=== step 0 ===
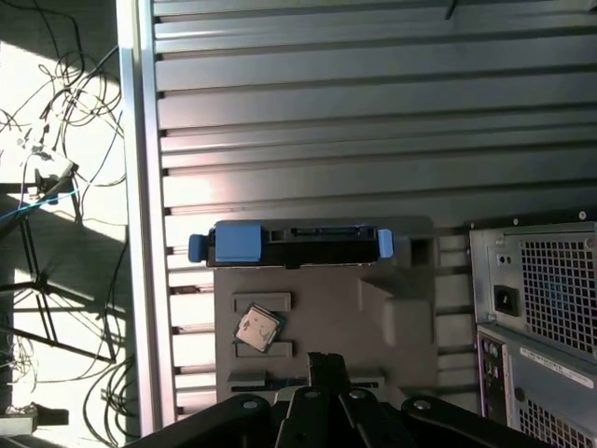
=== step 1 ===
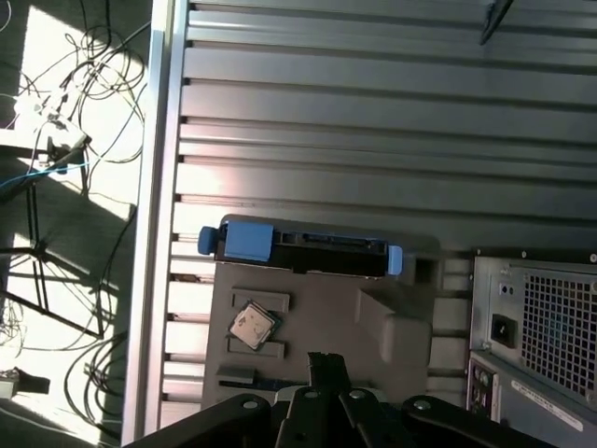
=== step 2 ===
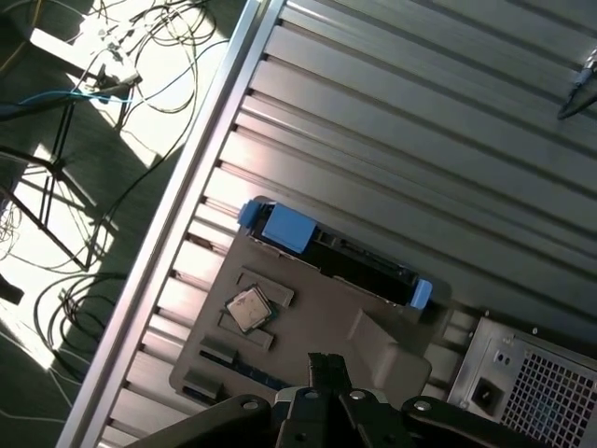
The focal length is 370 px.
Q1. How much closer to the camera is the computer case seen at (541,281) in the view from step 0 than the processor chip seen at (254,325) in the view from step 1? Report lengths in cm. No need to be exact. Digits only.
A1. 7

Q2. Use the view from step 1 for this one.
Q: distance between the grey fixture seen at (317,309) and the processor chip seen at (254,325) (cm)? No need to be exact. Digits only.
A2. 6

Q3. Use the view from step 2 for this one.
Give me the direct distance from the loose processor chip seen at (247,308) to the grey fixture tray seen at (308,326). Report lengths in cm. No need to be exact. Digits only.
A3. 6

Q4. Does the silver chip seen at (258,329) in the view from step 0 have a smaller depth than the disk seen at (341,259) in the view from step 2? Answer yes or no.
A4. no

